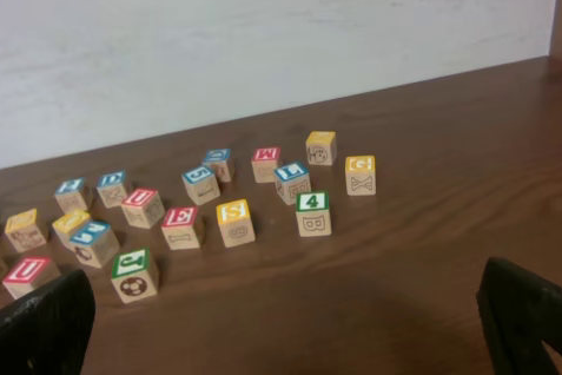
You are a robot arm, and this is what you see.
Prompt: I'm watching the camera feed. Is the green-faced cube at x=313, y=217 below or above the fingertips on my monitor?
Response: Above.

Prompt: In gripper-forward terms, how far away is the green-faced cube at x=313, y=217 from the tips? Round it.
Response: 9 in.

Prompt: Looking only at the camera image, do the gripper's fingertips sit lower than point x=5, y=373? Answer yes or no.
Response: No.

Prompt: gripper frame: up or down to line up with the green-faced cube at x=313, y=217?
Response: Down.

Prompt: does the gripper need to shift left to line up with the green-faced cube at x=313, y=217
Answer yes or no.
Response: No.

